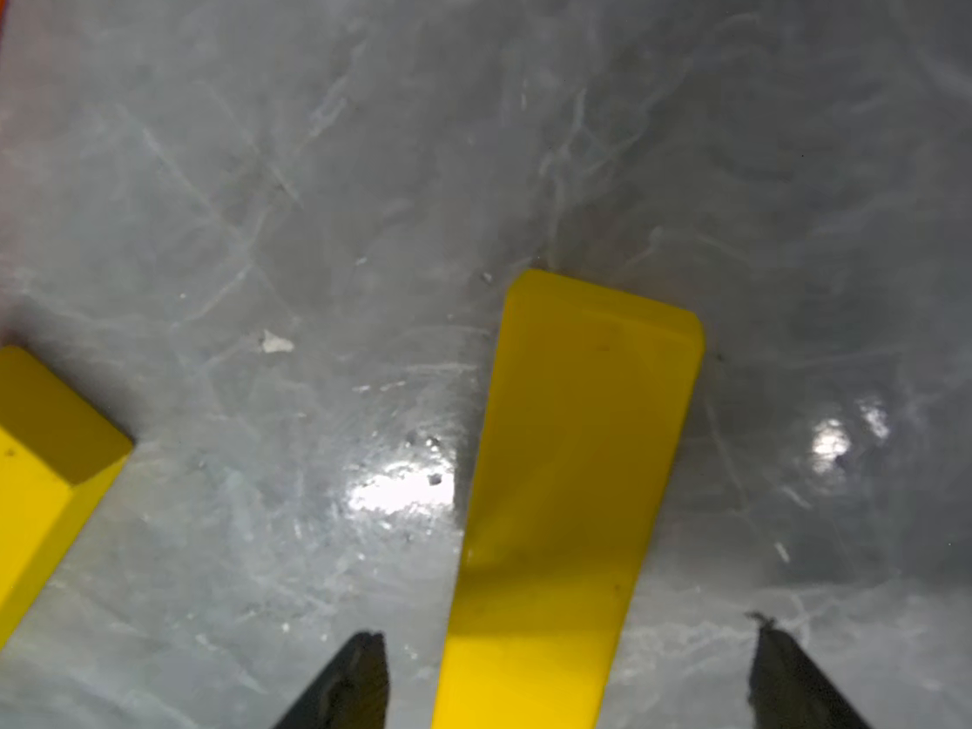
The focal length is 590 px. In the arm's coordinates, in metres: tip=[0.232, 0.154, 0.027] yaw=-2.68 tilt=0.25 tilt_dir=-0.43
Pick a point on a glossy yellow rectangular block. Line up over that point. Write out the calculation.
Glossy yellow rectangular block: pixel (567, 511)
Going straight down, the gripper lands at: (551, 647)
Gap right in the image ≈ 0.002 m
Gap up in the image ≈ 0.025 m
Image right, in the arm's axes = (cos(yaw), sin(yaw)) = (cos(-2.68), sin(-2.68)) = (-0.895, -0.445)
Image up, in the arm's axes = (-sin(yaw), cos(yaw)) = (0.445, -0.895)
Move = gap right * image right + gap up * image up = 0.002 * (-0.895, -0.445) + 0.025 * (0.445, -0.895) = (0.009, -0.023) m
Goal = tip + move = (0.232, 0.154) + (0.009, -0.023) = (0.241, 0.131) m
Distance to move = sqrt(0.009^2 + (-0.023)^2) = 0.025 m
Lined up to begin with (within 0.02 m)? 0.025 >= 0.02, so no
